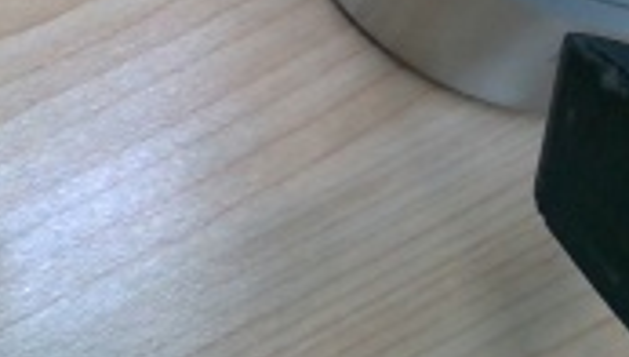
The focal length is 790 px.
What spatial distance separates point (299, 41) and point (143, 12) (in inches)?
1.14

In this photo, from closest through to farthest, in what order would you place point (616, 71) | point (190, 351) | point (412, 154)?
point (616, 71) < point (190, 351) < point (412, 154)

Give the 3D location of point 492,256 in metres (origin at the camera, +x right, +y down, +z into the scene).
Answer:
(0.028, 0.012, 0.137)

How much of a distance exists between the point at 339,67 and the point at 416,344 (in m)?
0.05

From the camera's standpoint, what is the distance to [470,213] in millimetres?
139

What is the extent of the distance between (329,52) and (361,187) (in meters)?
0.03

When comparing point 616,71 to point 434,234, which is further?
point 434,234

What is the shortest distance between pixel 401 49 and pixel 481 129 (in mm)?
20

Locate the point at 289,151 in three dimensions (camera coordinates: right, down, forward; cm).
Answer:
(-0.5, -0.5, 13.5)

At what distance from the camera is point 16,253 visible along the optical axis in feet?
0.38

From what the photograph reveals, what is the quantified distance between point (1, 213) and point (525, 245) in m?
0.09

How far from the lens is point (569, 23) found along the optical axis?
12.6 cm

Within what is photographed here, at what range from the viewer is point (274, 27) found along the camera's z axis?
0.14 meters

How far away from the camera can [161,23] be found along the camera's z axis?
0.453 feet

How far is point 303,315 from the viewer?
4.90 inches

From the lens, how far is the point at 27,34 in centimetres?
13.0

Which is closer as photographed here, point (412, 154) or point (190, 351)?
point (190, 351)

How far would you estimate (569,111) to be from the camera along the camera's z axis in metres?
0.10

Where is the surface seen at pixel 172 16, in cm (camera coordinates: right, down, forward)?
(-2.6, -2.9, 13.9)

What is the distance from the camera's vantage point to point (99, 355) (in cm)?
11.3

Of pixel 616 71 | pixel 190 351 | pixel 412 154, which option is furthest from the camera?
pixel 412 154

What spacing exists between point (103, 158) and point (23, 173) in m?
0.01

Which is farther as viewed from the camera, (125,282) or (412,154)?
(412,154)
